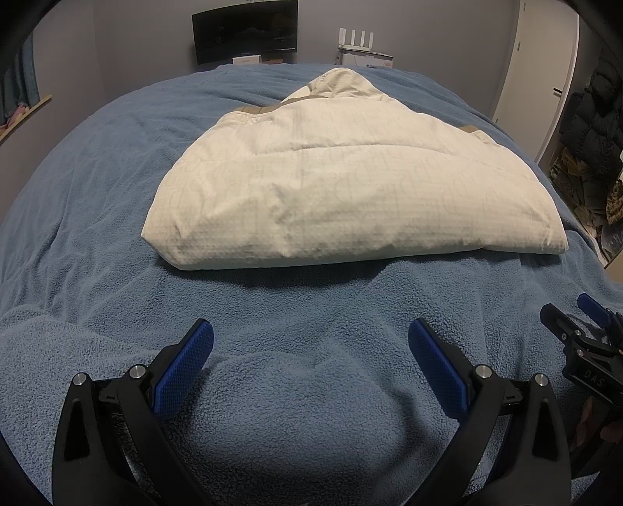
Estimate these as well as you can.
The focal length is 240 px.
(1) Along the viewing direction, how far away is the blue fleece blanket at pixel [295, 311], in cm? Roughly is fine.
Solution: 19 cm
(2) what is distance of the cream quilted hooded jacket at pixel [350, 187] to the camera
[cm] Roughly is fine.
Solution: 19 cm
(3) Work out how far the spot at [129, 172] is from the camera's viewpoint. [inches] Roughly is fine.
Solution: 12 in
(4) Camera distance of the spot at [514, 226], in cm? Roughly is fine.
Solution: 18 cm
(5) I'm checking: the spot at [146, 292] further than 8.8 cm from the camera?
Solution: yes
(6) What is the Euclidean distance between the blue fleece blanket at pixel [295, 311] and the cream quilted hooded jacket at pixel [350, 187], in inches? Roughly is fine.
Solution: 4 in
